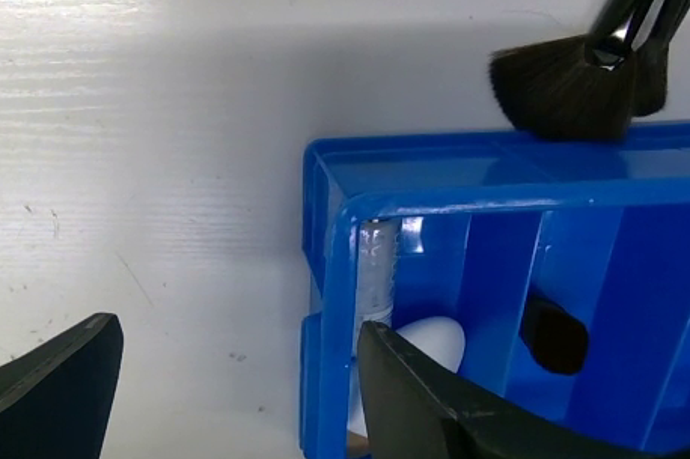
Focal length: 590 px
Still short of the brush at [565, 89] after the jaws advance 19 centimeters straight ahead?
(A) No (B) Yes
A

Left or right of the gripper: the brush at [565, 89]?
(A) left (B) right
B

